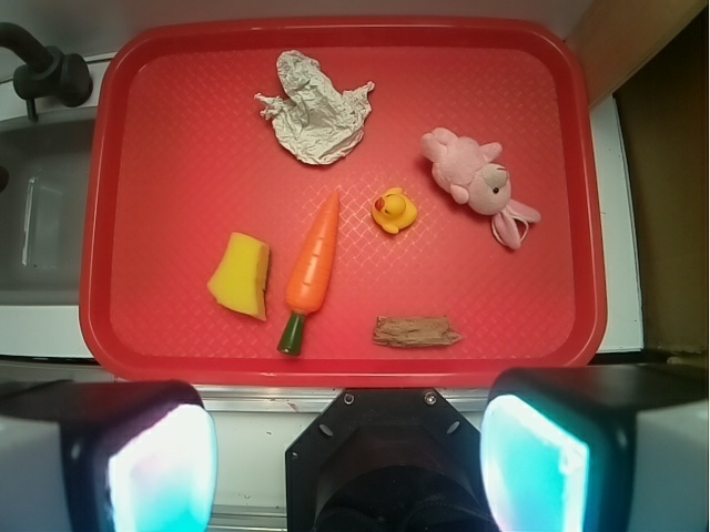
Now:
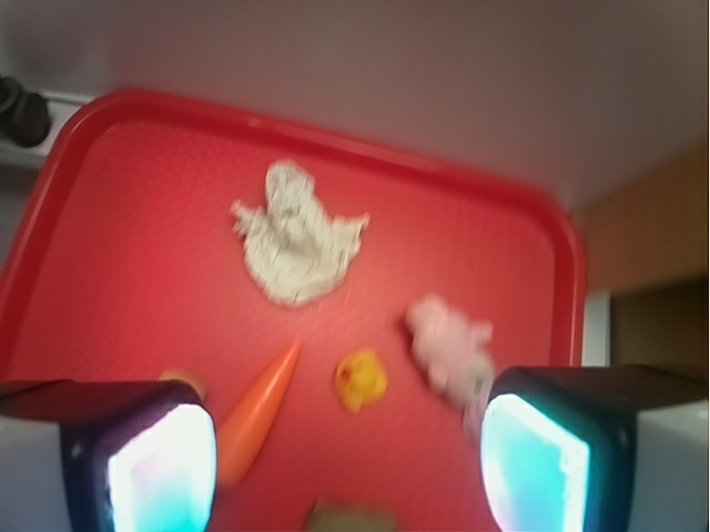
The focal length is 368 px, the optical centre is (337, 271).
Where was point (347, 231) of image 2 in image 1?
[356, 94]
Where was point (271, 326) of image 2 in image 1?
[311, 187]
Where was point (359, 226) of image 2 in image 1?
[366, 89]
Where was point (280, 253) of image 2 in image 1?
[304, 126]
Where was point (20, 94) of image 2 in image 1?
[62, 58]
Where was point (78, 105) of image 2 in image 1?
[111, 59]
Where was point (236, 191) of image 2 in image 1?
[256, 89]
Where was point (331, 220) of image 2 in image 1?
[339, 90]
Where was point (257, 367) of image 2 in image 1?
[308, 221]
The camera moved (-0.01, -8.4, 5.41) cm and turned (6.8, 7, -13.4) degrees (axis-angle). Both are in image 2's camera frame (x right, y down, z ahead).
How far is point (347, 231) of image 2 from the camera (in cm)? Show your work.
Same point in image 1: (356, 94)
Lens distortion: small
Corrected for the turn = (356, 94) rotated by (-6.8, -7, 13.4) degrees = (345, 149)
Disparity in y = 149 − 231 = -82 px
Pixels from centre = 149 − 271 = -122 px
Depth = (focal length × move down − pixels from centre × move ahead) / disparity = (368 × (-8.4) − (-122) × 5.41) / (-82) = (-3091.2 − (-660.02)) / (-82) = -2431.18 / (-82) = 29.6 cm
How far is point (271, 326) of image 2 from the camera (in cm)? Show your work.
Same point in image 1: (311, 187)
Lens distortion: small
Corrected for the turn = (311, 187) rotated by (-6.8, -7, 13.4) degrees = (282, 222)
Disparity in y = 222 − 326 = -104 px
Pixels from centre = 222 − 271 = -49 px
Depth = (focal length × move down − pixels from centre × move ahead) / disparity = (368 × (-8.4) − (-49) × 5.41) / (-104) = (-3091.2 − (-265.09)) / (-104) = -2826.11 / (-104) = 27.2 cm
